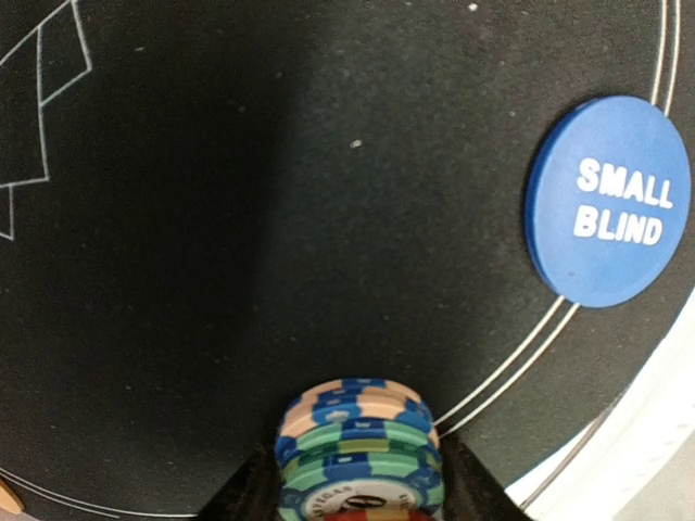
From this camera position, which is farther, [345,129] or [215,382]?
[215,382]

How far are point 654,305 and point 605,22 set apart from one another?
0.075 meters

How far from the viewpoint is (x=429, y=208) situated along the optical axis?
2.62 inches

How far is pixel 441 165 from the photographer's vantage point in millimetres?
63

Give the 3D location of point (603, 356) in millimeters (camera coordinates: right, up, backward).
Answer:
(69, -24, -85)

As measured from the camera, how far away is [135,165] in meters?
0.059

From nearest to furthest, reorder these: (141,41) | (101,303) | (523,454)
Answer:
1. (141,41)
2. (101,303)
3. (523,454)

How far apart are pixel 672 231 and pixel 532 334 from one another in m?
0.045

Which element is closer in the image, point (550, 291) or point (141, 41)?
point (141, 41)

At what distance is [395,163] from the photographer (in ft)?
0.206

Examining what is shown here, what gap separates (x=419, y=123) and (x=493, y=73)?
0.017 meters

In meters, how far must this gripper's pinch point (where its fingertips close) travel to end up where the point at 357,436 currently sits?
0.030

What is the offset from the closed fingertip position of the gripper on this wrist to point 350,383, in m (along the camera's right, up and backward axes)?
(-0.003, 0.027, 0.013)

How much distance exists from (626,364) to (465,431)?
0.177 ft

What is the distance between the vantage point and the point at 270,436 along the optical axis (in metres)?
0.089

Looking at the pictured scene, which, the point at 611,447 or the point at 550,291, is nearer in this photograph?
the point at 550,291

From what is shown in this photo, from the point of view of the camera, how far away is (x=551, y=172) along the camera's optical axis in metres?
0.062

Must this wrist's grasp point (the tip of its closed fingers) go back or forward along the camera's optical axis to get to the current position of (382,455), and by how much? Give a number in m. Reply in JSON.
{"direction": "back", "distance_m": 0.026}

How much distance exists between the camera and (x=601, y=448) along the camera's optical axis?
10.8cm

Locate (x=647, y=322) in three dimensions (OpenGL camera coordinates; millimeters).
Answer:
(84, -15, -82)

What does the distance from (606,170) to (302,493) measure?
93 mm

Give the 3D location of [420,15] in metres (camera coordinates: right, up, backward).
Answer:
(0.011, 0.044, -0.052)

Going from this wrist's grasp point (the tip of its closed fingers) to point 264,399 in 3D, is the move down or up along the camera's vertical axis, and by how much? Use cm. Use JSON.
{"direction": "up", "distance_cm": 2.1}

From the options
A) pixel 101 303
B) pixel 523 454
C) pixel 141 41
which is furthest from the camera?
pixel 523 454

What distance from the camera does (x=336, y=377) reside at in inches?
3.19

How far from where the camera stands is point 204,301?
0.235 ft

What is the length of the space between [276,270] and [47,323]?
0.067m
